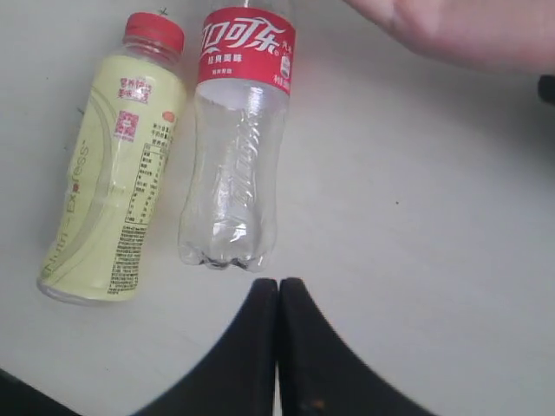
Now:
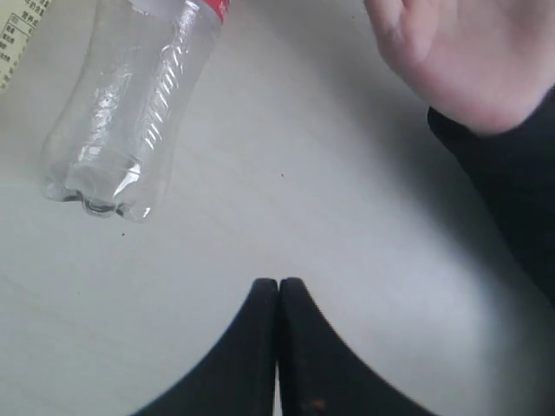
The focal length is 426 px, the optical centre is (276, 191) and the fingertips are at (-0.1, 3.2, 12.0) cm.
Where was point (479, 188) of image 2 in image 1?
out of view
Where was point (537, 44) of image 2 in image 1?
out of view
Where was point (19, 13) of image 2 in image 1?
[150, 141]
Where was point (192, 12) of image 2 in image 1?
[258, 96]
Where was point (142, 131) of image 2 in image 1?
[239, 195]
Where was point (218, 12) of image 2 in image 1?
[277, 85]
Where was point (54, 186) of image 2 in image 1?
[192, 255]
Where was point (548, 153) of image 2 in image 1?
out of view
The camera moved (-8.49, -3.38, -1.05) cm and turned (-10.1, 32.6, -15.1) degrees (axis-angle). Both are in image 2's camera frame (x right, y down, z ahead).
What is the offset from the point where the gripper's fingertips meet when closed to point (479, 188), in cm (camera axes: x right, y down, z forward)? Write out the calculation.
Match in image 1: out of view, so can't triangulate
Estimated depth ≈ 27.8 cm
Right of the camera = (x − centre x) × depth ÷ focal length = (479 − 276) × 27.8 ÷ 426 = 13.2 cm
Down from the camera = (y − centre y) × depth ÷ focal length = (188 − 191) × 27.8 ÷ 426 = -0.2 cm
From the fingertips = (right, down, depth) − fingertips = (13.2, -0.2, 27.8) − (-0.1, 3.2, 12.0) = (13.3, -3.4, 15.8) cm
If I closed now, would that point be between the fingertips? no
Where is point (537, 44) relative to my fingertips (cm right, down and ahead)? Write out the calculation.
Match in image 1: out of view, so can't triangulate
Estimated depth ≈ 19.7 cm
Right of the camera ≈ 11.9 cm
Down from the camera ≈ -6.7 cm
From the fingertips = (right, down, depth) − fingertips = (11.9, -6.7, 19.7) − (-0.1, 3.2, 12.0) = (12.0, -9.9, 7.7) cm
If I closed now, would that point be between the fingertips? no
